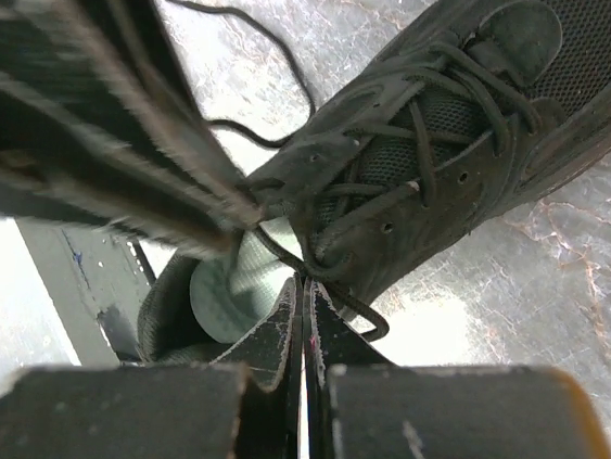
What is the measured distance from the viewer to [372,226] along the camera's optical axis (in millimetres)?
137

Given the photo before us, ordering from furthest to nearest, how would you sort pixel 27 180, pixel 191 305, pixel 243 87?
pixel 243 87
pixel 191 305
pixel 27 180

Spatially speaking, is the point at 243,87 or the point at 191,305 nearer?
the point at 191,305

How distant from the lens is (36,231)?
1.272 ft

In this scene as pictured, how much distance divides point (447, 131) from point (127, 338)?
305 millimetres

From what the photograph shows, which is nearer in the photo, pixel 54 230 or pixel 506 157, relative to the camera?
pixel 506 157

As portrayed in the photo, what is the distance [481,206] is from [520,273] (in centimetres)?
8.1

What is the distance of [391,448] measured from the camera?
0.031m

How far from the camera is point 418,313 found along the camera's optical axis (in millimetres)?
242

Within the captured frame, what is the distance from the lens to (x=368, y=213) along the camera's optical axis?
0.448ft

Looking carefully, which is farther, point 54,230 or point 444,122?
point 54,230

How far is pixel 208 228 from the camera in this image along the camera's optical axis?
120 millimetres

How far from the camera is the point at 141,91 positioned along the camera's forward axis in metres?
0.085

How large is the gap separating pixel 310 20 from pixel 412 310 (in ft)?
0.603

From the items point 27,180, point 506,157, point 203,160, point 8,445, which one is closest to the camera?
point 8,445

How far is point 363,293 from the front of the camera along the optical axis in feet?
0.514

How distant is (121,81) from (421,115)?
0.359 feet

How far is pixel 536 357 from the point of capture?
21.7 cm

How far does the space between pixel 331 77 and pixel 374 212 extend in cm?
14.5

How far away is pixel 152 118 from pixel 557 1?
142 millimetres

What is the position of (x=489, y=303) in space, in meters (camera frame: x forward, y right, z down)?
(0.225, 0.099, 0.039)

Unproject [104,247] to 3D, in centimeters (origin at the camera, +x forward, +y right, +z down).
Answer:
(35.2, -16.6, 1.5)

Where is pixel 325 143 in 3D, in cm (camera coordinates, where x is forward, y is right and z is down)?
(15.7, 0.7, -3.2)
